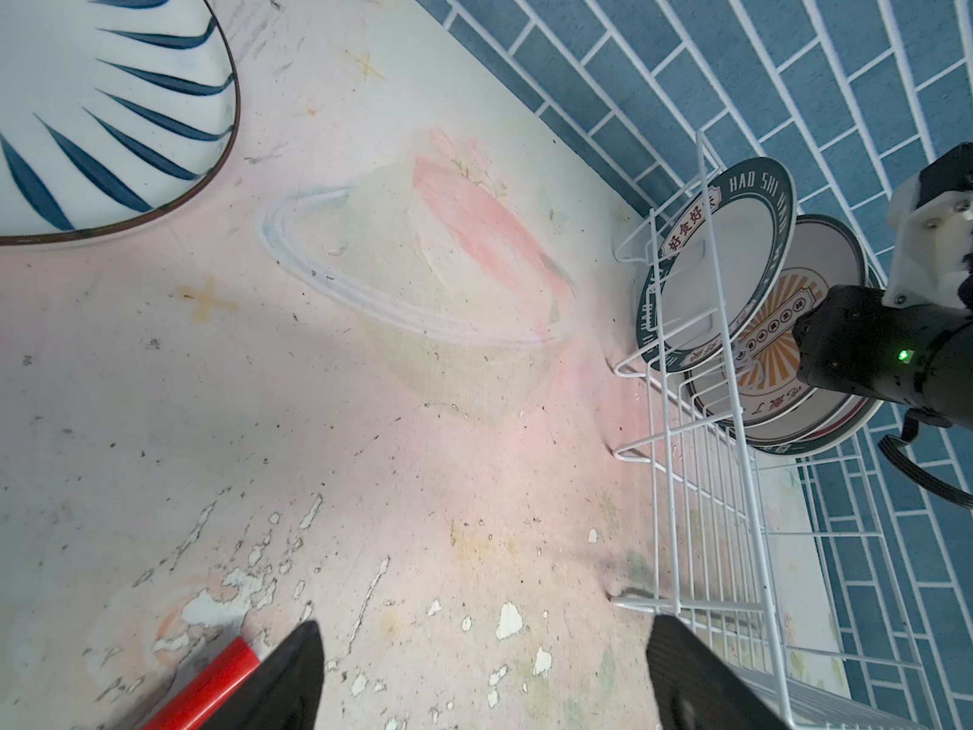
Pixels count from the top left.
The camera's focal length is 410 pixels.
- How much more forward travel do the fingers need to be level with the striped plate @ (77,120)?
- 155 mm
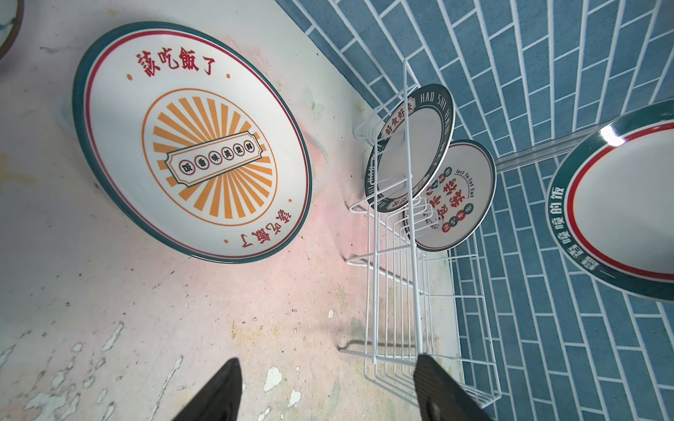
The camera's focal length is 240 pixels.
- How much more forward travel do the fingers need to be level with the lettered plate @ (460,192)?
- 352 mm
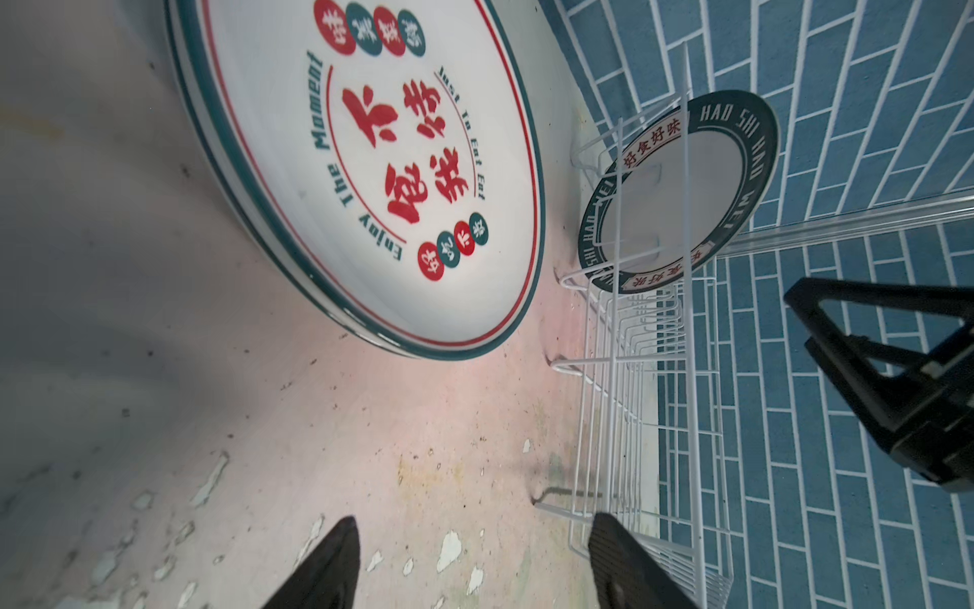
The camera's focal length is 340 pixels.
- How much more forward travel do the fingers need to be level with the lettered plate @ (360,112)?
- 111 mm
